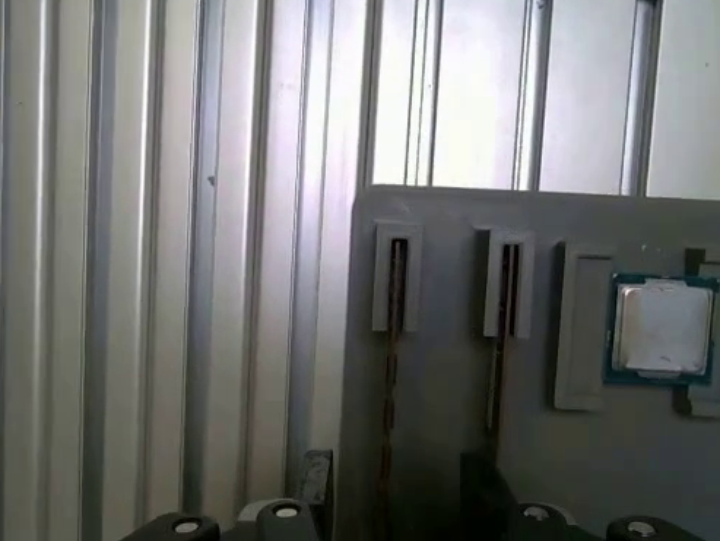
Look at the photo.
Input: Estimate the camera's range to the square processor chip. Reply in plain English.
Output: I'd estimate 7.5in.
Input: Before I do anything, I need to know how wide the square processor chip is. Reply in plain English.
Output: I'd estimate 1.3in.
